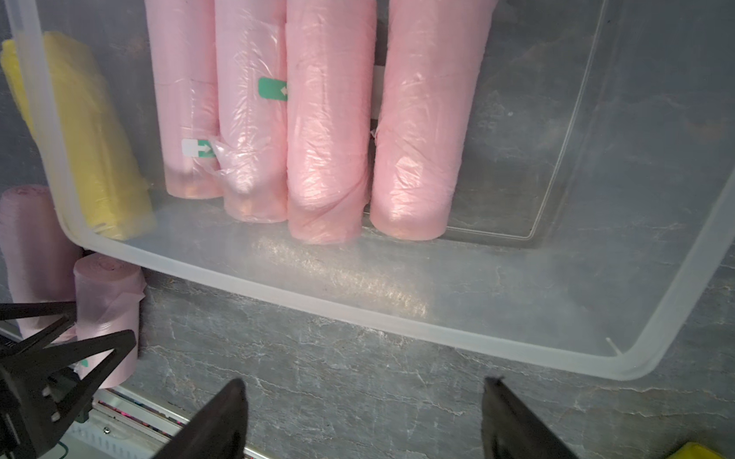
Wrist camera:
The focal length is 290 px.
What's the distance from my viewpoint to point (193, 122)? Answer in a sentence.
In camera coordinates, point (193, 122) has a depth of 176mm.
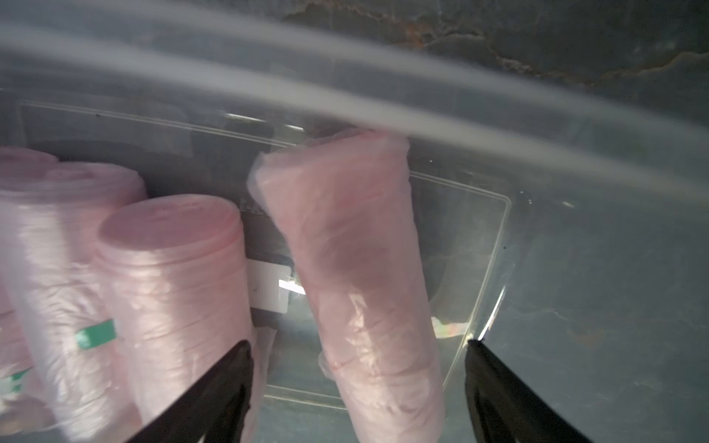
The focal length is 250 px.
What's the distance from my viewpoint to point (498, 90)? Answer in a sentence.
In camera coordinates, point (498, 90) has a depth of 108mm.
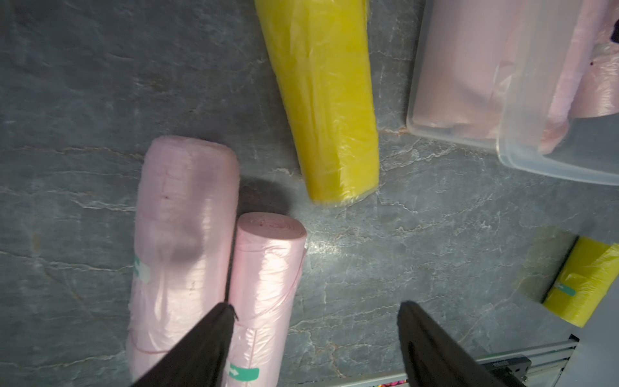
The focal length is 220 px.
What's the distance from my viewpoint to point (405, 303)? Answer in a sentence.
In camera coordinates, point (405, 303) has a depth of 93mm.
